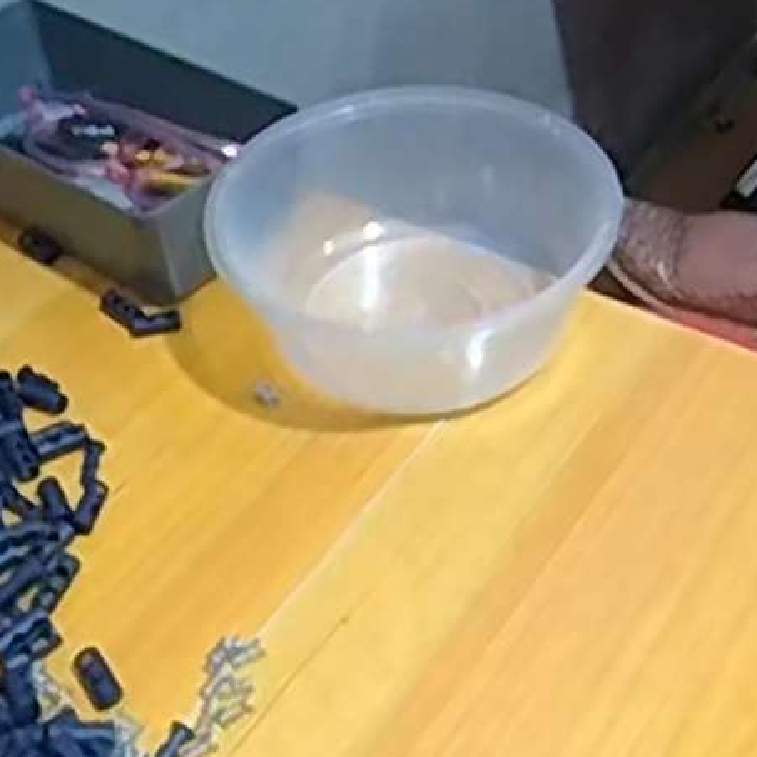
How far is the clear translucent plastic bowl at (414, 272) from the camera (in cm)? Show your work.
Edges: (204, 241), (617, 241)
Actual size ≈ 15.6 cm
Size in pixels = 617 - 204 = 413 px
Focal length ≈ 1330 px
Depth = focal length * actual size / size in pixels = 1330 * 15.6 / 413 = 50.2 cm
